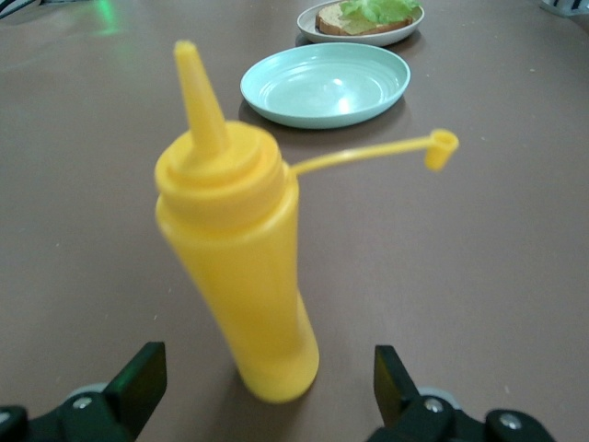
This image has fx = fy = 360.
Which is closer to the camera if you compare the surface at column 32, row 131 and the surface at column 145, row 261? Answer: The nearer one is the surface at column 145, row 261.
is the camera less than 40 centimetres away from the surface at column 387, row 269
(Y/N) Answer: Y
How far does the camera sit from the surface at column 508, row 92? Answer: Estimated at 40.3 centimetres.
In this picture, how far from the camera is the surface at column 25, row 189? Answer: The depth is 36.0 centimetres.
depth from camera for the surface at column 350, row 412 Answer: 18.9 centimetres or so.
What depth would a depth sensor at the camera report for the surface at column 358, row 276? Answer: I'd say 24.9 centimetres.
